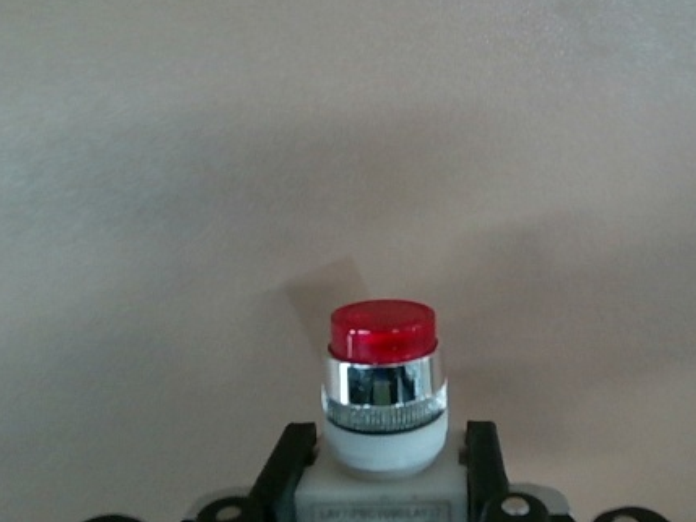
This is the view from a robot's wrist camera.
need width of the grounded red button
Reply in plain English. Somewhere near 2.2 cm.
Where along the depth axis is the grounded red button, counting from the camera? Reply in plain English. 13.2 cm, roughly.
